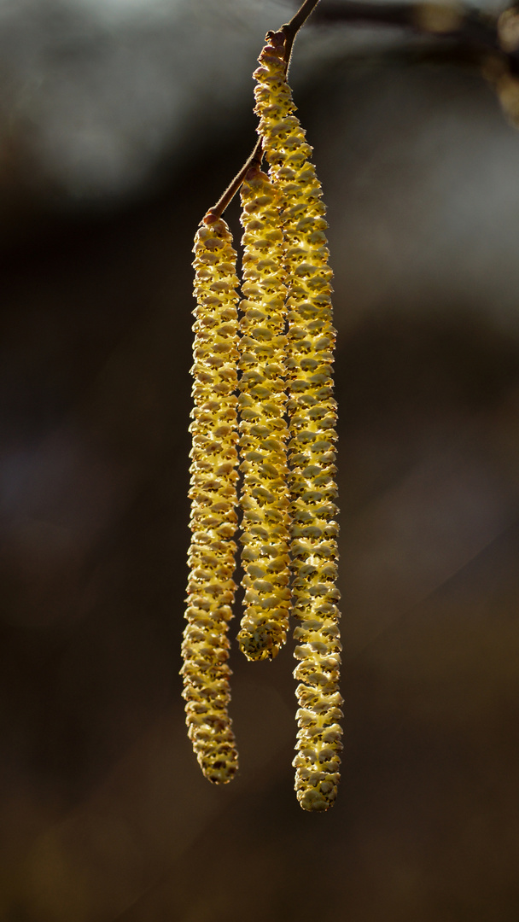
Tell me how wide the cluster of catkins at [270, 452] is.
Answer:
approximately 1.3 cm
how long is the thing, the cluster of catkins at [270, 452]
Answer:
approximately 7.5 cm
Could you estimate how far the cluster of catkins at [270, 452] is from the camera?
Answer:
approximately 8.2 cm
